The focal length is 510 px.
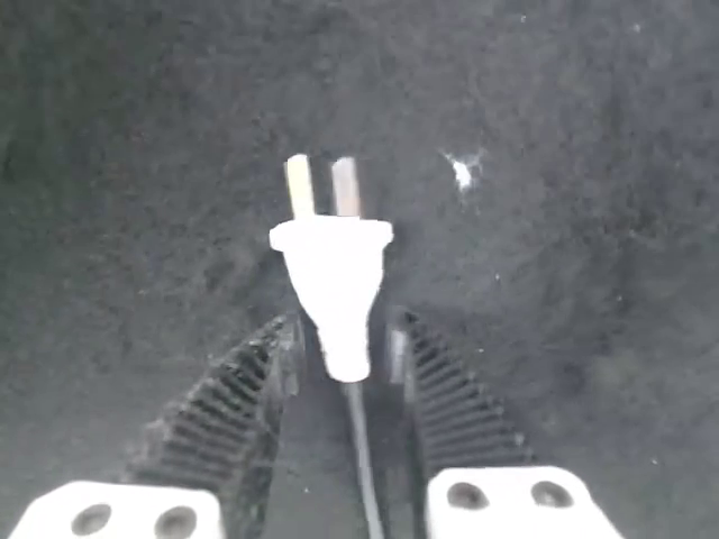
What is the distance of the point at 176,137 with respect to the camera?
10.7 cm

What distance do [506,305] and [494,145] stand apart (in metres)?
0.039

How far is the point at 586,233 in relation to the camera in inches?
4.74

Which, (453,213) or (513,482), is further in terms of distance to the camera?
(453,213)

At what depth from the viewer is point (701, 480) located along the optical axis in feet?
0.487

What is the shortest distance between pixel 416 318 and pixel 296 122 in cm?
5.3

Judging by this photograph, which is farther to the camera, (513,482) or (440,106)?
(440,106)

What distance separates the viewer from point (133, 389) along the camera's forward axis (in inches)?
4.97

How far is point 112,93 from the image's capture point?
10.4 centimetres

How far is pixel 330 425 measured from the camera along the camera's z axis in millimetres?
133

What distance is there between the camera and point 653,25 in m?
0.106

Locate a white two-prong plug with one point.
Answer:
[334,264]

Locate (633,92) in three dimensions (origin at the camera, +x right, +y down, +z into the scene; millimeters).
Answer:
(60, -37, 111)

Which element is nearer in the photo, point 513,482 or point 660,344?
point 513,482

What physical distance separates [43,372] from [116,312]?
25 millimetres

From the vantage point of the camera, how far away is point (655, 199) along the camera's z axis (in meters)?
0.119

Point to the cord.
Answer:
(360, 450)

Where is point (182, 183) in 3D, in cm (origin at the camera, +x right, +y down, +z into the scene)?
(-3.7, -1.7, 11.1)

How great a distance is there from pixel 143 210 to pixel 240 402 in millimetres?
49
